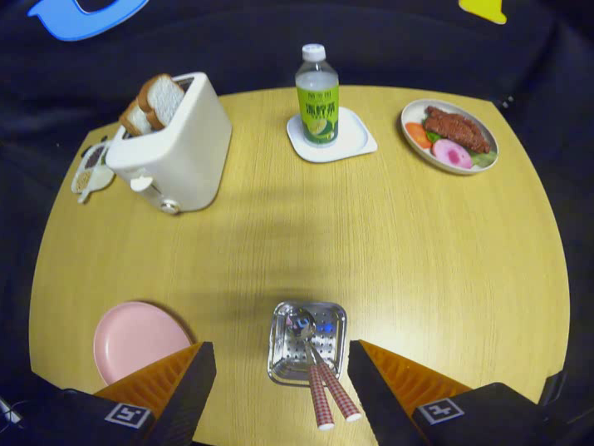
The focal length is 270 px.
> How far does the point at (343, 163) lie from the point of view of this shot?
443 mm
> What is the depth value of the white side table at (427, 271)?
Not in this picture
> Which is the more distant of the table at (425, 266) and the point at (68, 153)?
The point at (68, 153)
